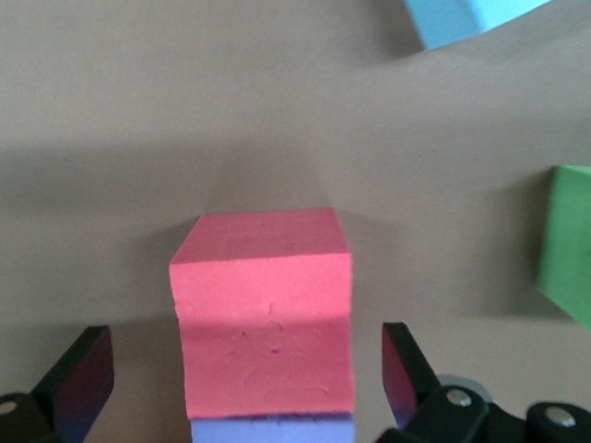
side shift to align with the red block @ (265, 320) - 0.7 cm to the right
